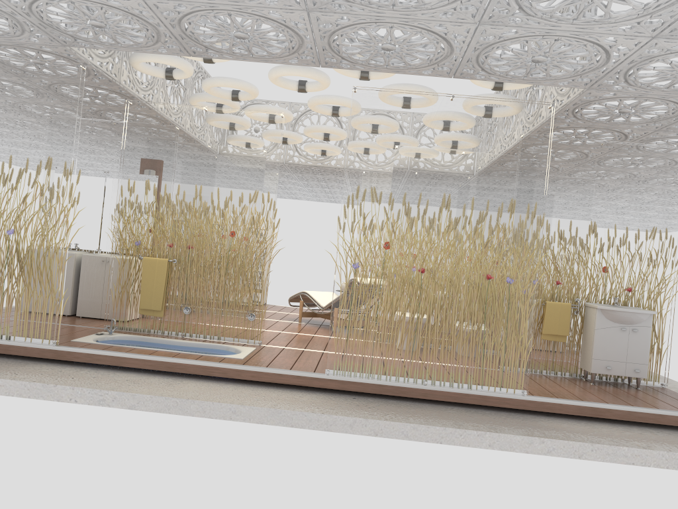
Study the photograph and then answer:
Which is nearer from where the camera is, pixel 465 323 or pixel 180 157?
pixel 465 323

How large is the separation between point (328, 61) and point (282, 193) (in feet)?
40.2

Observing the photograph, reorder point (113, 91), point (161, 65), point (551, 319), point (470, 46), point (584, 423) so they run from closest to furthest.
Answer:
point (470, 46) → point (584, 423) → point (551, 319) → point (113, 91) → point (161, 65)

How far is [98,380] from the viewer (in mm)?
4973

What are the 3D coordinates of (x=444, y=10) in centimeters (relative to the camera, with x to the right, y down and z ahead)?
(71, -165, 397)

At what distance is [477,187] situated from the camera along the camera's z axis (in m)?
5.22

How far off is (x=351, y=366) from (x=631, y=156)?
3865mm

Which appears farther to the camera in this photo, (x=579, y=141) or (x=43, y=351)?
(x=579, y=141)

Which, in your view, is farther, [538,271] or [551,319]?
[551,319]

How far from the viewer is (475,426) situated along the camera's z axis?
183 inches

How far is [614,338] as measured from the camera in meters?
6.07

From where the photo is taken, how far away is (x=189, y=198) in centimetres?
660

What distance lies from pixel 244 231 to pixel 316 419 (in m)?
2.66

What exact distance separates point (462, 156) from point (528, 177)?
0.61 metres

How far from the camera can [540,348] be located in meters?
6.41

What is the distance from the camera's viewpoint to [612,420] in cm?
531

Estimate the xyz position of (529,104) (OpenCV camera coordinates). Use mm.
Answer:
(1687, -1329, 5203)

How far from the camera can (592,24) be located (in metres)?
3.97

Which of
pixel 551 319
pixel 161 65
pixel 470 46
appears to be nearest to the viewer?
pixel 470 46

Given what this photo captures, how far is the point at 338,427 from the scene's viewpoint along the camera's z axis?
4.58m

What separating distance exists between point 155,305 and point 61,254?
137cm

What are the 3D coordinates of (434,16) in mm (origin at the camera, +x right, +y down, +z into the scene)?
(664, -1659, 4105)

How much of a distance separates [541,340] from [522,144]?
91.8 inches
